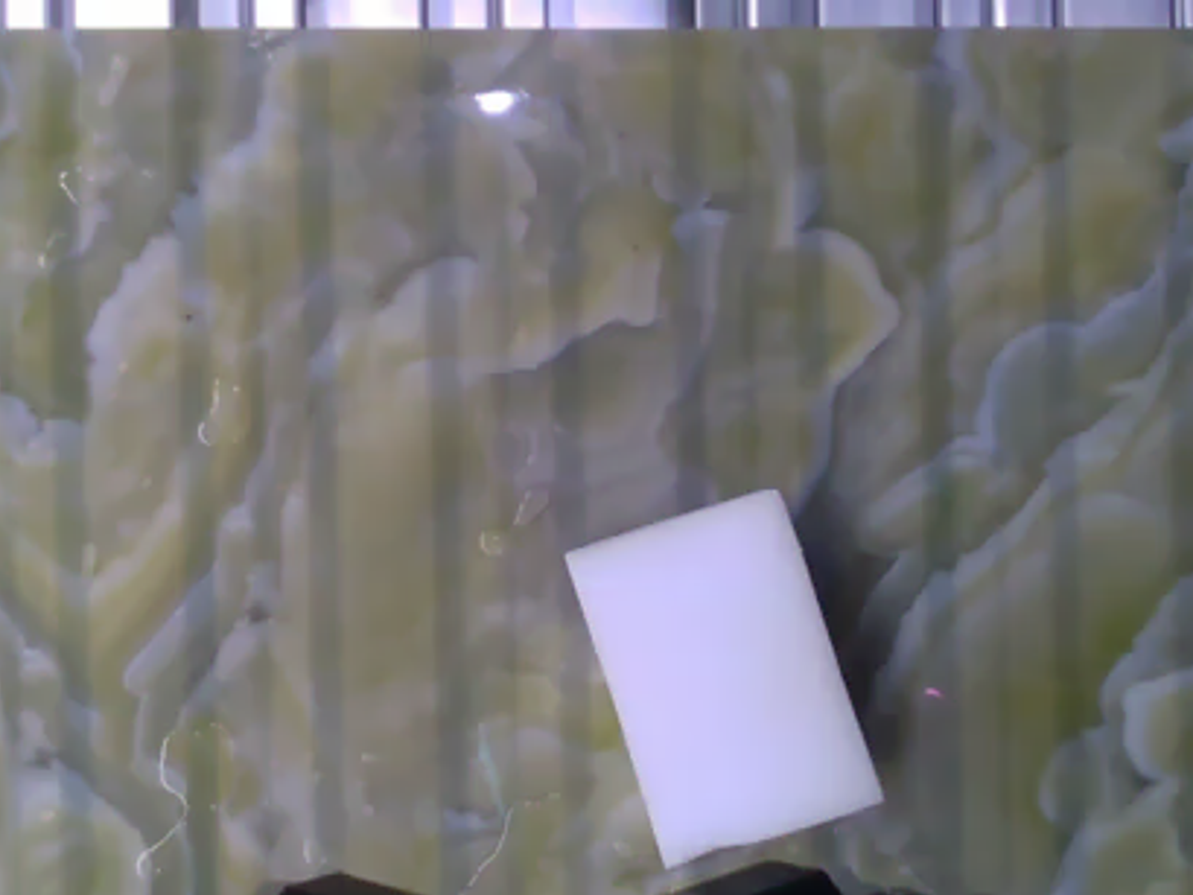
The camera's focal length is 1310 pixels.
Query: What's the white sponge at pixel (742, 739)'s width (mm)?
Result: approx. 67 mm
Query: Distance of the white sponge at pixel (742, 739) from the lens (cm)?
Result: approx. 39.6 cm
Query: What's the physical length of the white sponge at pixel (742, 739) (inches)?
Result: approx. 3.9 in
